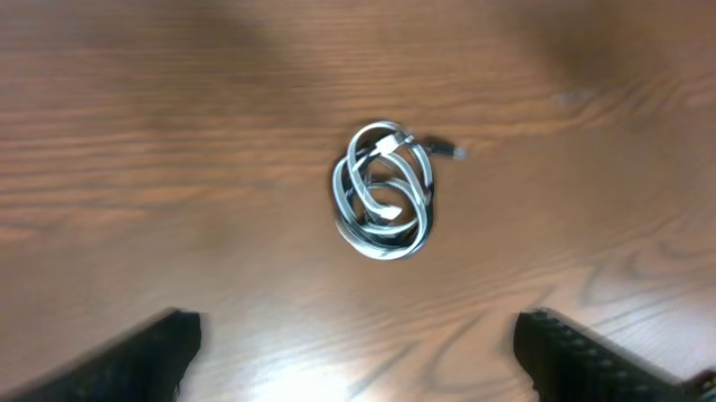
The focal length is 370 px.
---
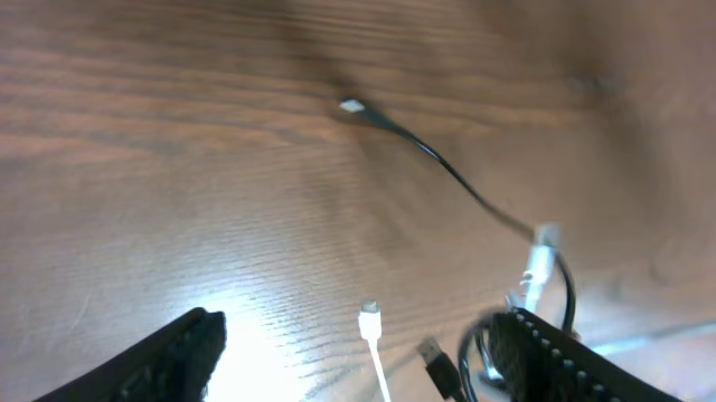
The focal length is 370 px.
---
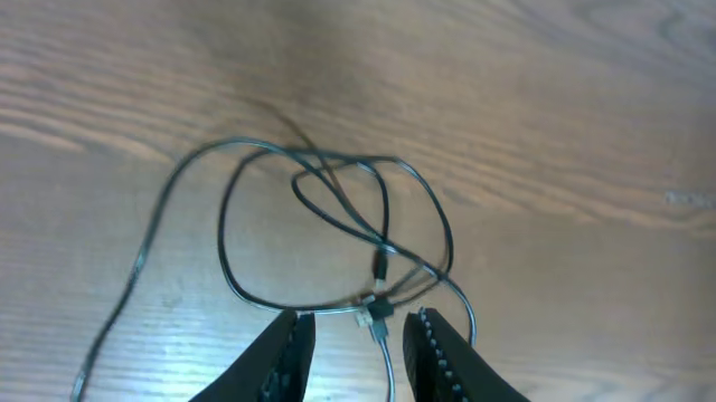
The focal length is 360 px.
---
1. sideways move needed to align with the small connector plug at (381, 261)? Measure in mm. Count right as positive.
+19
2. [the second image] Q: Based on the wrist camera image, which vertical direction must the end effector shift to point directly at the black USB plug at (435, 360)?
down
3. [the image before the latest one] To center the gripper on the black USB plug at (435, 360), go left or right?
right
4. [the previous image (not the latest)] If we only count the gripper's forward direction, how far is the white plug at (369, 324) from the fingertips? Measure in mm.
155
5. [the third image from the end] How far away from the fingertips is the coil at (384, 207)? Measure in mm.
265
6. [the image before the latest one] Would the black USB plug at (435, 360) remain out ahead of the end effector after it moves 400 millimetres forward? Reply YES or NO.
NO
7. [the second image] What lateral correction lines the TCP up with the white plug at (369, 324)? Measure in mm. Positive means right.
+8
